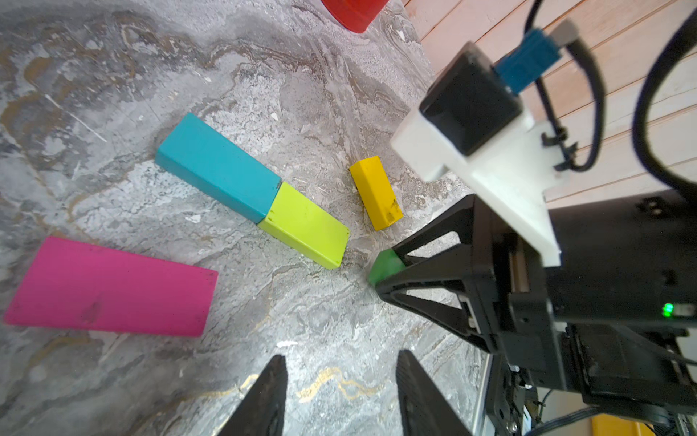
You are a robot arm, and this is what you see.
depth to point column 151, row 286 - 10.3 centimetres
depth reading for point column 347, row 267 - 19.1 centimetres
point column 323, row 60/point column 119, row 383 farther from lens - point column 323, row 60
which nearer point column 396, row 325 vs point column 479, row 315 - point column 479, row 315
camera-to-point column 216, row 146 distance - 13.4 centimetres
